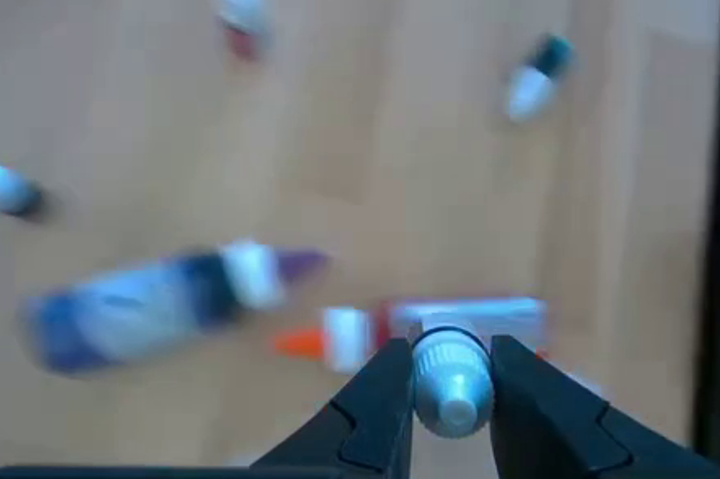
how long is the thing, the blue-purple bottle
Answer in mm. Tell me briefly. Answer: Maybe 119 millimetres.
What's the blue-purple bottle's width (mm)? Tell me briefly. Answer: Roughly 34 millimetres.
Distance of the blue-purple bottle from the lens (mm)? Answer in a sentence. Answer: It's roughly 207 millimetres from the lens.
